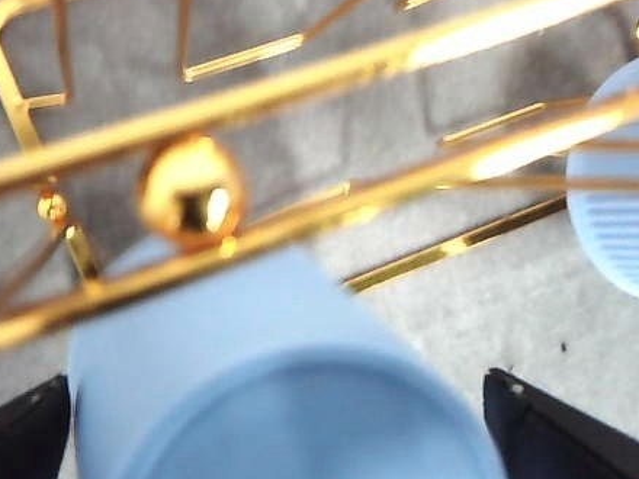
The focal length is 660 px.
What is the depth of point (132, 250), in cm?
22.1
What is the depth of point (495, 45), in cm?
25.3
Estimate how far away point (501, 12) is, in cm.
25.0
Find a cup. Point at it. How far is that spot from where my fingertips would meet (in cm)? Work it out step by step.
Where the fingertips would meet: at (279, 393), depth ≈ 13.3 cm
Cup: at (283, 478), depth ≈ 9.5 cm
Ahead = object depth − fingertip depth = 9.5 − 13.3 = -3.8 cm
Right of the fingertips ≈ 0.1 cm
Down from the fingertips ≈ 0.5 cm
Total distance = √(ahead² + right² + down²) = √((-3.8)² + 0.1² + 0.5²) = 3.8 cm
